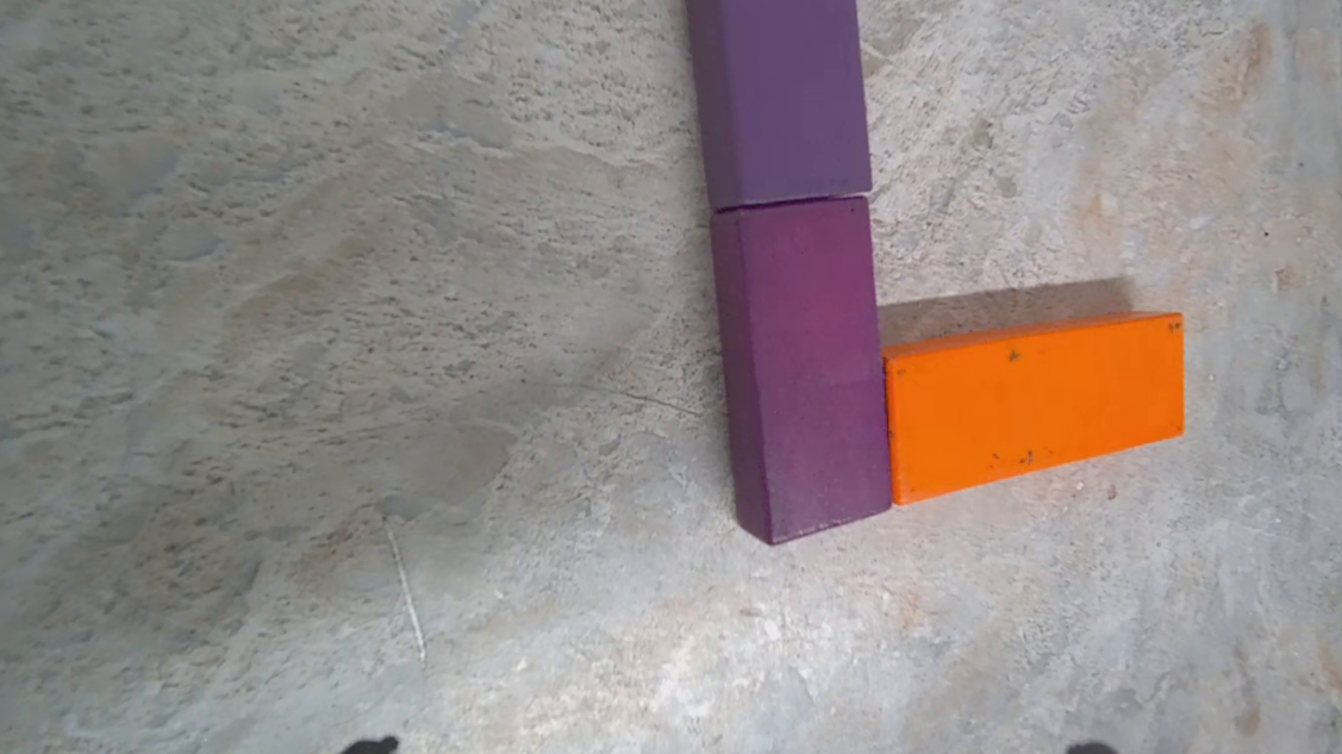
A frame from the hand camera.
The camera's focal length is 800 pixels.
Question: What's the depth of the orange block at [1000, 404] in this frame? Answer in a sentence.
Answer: Measured from the camera, the orange block at [1000, 404] is 16.6cm away.

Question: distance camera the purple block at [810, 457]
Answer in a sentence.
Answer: From the lens, the purple block at [810, 457] is about 14.7cm away.

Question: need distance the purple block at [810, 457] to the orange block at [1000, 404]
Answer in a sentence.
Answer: A straight line from the purple block at [810, 457] to the orange block at [1000, 404] would be 4.6cm long.

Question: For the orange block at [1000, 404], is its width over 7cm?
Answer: no

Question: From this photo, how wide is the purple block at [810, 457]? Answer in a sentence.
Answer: The physical width of the purple block at [810, 457] comes out to 3.0cm.

